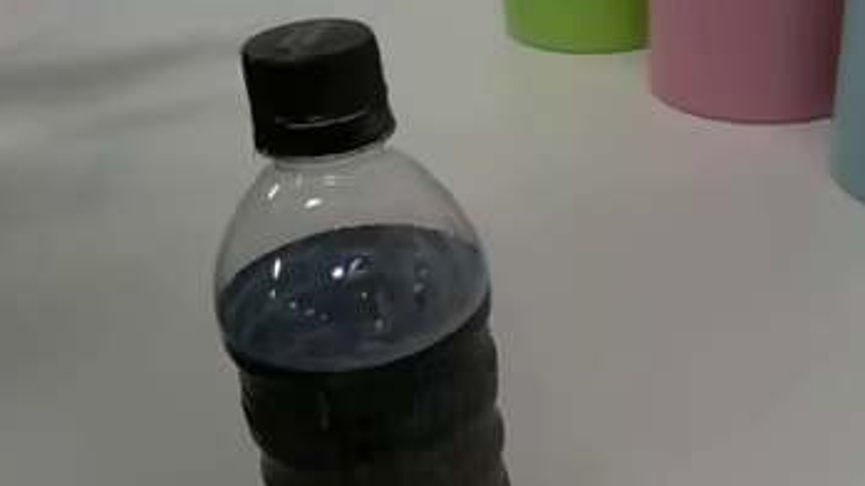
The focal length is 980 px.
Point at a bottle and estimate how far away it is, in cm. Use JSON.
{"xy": [353, 313], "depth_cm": 22.1}
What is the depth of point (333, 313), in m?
0.221
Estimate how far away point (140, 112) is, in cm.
68.6
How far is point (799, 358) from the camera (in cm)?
41.0
